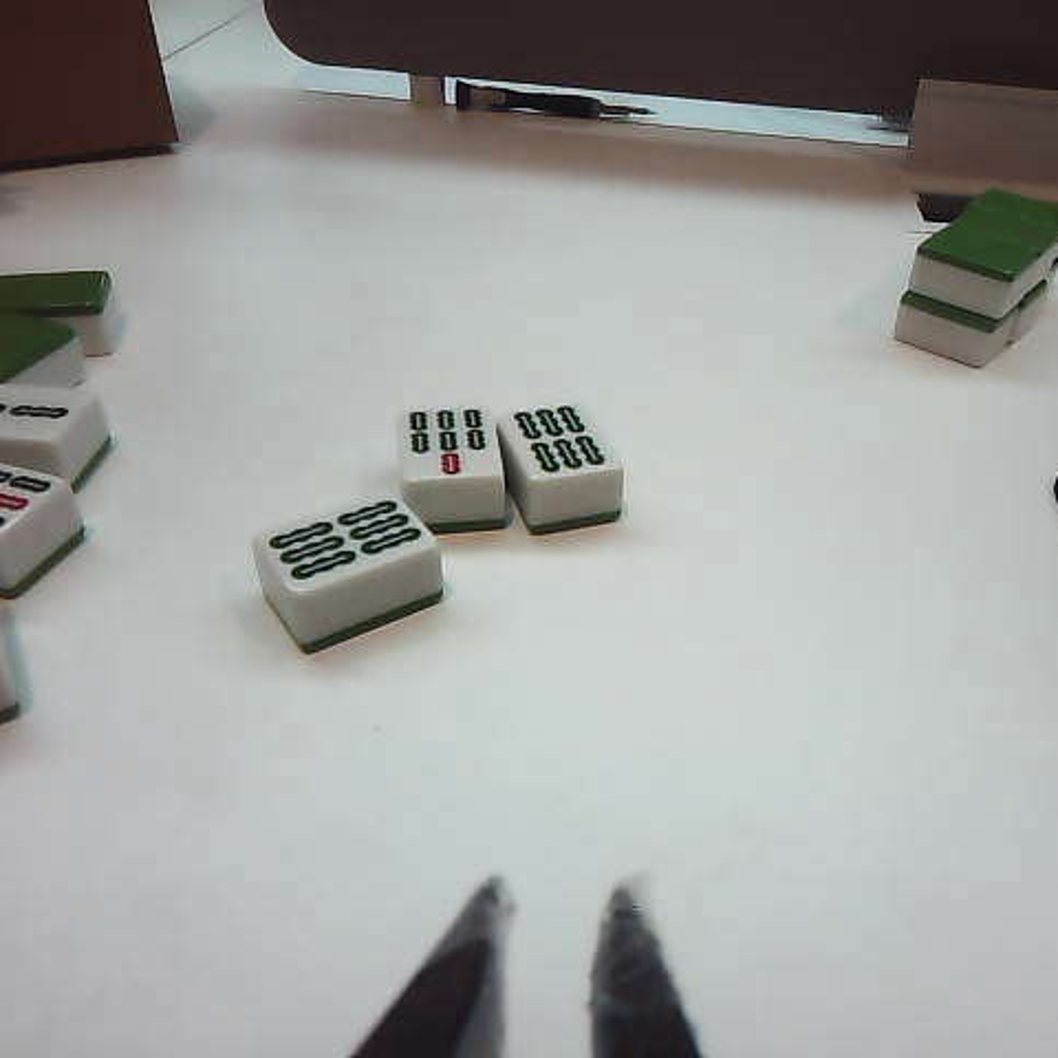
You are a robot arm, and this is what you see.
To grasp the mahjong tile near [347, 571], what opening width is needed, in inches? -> Somewhere near 2 in.
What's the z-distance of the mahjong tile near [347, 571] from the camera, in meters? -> The depth is 0.27 m.
